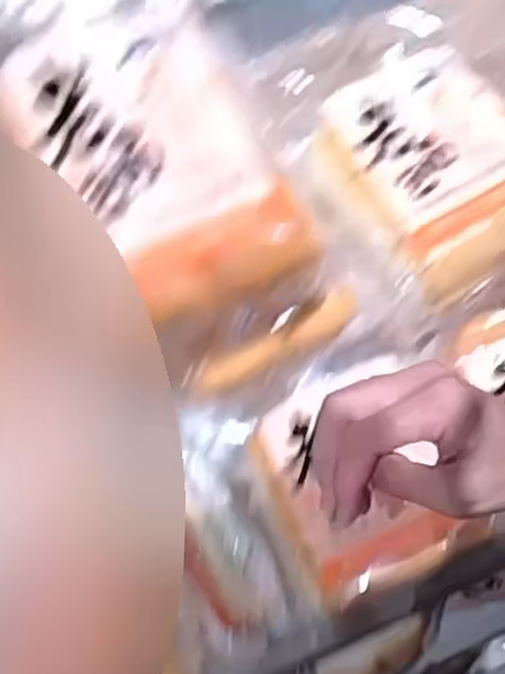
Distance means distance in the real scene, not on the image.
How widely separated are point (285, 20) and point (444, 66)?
130mm

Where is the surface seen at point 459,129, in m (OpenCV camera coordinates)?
(0.163, -0.154, 0.617)

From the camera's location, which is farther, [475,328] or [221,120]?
[475,328]

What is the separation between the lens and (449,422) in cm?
34.8

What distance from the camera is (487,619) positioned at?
877 millimetres

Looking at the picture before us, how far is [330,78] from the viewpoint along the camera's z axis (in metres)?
0.66

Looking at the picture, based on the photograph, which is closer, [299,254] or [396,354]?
[299,254]

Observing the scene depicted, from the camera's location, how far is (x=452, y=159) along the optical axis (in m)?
0.60

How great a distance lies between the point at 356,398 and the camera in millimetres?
370

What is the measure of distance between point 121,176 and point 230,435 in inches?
9.17

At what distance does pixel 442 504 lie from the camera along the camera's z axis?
1.152 ft

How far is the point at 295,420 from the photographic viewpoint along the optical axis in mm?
560

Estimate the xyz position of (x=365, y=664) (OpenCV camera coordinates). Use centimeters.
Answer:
(11.2, 32.6, 70.4)

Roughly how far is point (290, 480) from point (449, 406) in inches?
8.78

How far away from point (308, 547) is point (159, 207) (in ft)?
0.80

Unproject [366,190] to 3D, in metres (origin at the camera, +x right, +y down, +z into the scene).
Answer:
(0.088, -0.103, 0.590)

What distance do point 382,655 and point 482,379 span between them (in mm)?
321

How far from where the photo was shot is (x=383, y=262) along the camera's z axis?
595 millimetres

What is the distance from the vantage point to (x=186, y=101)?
18.79 inches

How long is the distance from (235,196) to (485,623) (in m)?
0.67
